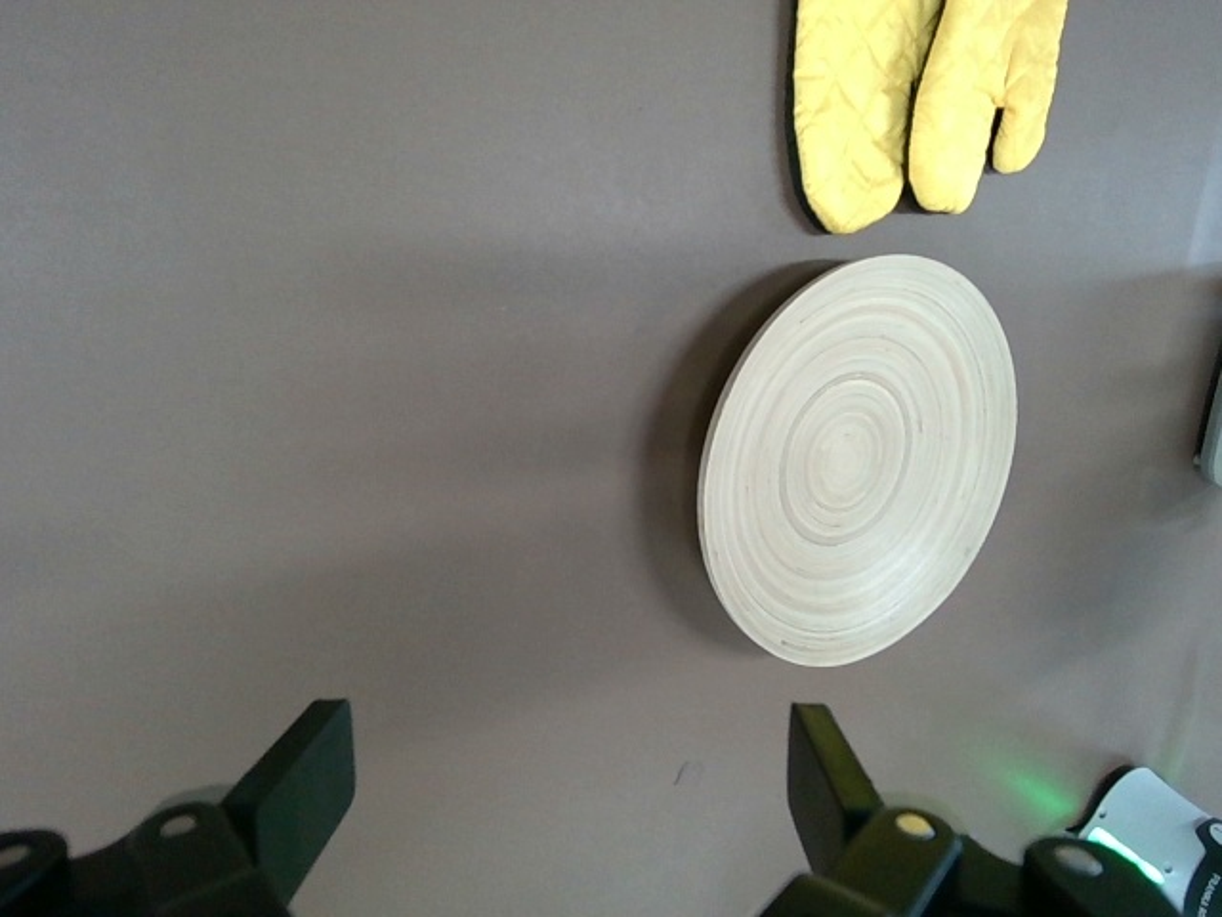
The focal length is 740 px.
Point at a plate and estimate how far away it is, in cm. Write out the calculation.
Location: (860, 461)
Edge pixels: (793, 663), (920, 257)
Apparent span = √((920 - 793)² + (663 - 257)²) = 425 px
True span ≈ 29.5 cm
Depth = focal length × true span / apparent span = 740 × 29.5 / 425 = 51.4 cm
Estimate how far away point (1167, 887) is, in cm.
80.8
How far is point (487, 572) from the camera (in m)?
0.451
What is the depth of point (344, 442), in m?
0.393
